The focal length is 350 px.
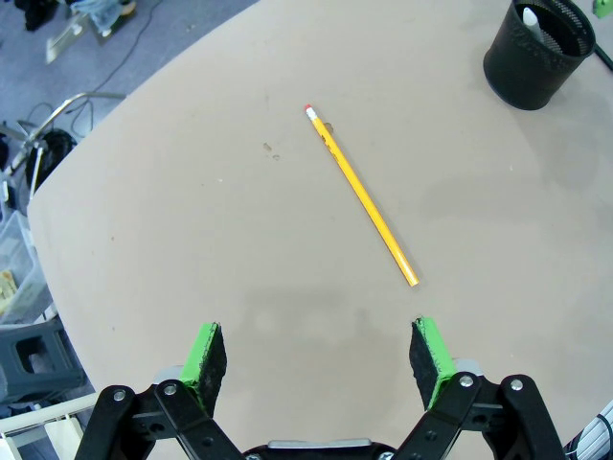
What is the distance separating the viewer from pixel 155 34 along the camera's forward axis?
1449 mm

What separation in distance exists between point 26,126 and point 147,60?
87.3cm

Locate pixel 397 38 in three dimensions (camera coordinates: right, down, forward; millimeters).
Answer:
(93, -197, 307)

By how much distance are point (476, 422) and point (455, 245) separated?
206 mm

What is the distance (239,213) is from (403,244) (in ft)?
0.479

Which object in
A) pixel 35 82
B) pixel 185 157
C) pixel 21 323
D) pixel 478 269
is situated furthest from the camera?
pixel 35 82

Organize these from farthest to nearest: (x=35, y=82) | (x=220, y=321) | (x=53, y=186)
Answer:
1. (x=35, y=82)
2. (x=53, y=186)
3. (x=220, y=321)

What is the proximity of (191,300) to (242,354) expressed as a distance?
69mm

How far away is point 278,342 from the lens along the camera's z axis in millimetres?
289

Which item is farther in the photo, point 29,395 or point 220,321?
point 29,395

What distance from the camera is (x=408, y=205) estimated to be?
286 millimetres

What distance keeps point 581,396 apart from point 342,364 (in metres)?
0.248

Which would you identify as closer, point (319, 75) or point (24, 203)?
point (319, 75)

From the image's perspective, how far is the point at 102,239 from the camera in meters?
0.332

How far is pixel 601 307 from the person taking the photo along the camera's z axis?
0.793 ft

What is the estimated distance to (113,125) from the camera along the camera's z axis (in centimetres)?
34.9

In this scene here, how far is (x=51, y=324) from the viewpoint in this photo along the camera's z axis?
1241mm

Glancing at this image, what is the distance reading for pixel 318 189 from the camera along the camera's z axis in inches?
11.82

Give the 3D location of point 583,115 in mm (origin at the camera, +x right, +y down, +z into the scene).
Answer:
(293, -123, 265)

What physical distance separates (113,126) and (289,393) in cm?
34.3

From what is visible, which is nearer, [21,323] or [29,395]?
[29,395]

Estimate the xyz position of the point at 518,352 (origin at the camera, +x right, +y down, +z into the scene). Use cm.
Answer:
(18.8, 10.5, 25.3)

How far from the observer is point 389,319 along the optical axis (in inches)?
10.89
